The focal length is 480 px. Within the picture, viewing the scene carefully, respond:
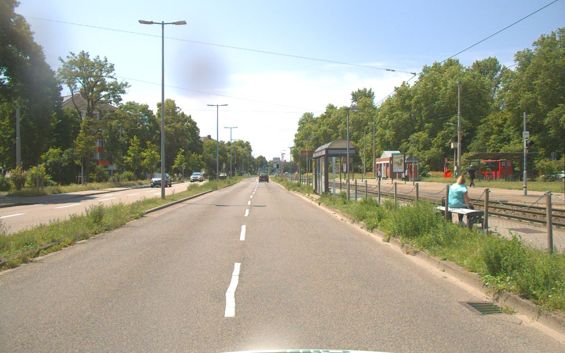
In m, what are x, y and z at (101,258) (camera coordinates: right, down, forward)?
(-3.25, 1.43, 8.35)

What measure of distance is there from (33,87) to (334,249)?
31.3 metres

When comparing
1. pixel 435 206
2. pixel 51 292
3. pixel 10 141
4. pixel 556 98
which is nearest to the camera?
pixel 51 292

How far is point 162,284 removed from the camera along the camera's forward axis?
21.5ft

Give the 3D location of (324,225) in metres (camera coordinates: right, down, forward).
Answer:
(1.10, 1.45, 14.01)

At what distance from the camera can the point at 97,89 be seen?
56347 mm

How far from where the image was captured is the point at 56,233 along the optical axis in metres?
9.83

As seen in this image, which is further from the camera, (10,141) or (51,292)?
(10,141)

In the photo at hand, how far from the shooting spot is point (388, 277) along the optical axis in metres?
7.16

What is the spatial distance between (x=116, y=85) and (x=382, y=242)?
173 ft

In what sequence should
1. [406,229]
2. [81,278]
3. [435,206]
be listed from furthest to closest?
[435,206], [406,229], [81,278]

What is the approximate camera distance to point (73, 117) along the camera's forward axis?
6271 cm

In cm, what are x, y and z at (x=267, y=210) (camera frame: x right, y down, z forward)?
(-78, 140, 1875)

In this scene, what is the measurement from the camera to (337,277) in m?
7.07

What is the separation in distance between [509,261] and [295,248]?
4.62m

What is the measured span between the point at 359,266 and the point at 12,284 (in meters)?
5.19

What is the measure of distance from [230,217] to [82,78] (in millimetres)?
45459

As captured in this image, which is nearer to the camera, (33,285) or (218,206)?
(33,285)

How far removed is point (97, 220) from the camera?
1239 cm

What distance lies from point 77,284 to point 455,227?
267 inches

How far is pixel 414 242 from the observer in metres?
9.52

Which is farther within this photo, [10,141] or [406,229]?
[10,141]

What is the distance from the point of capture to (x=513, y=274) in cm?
594
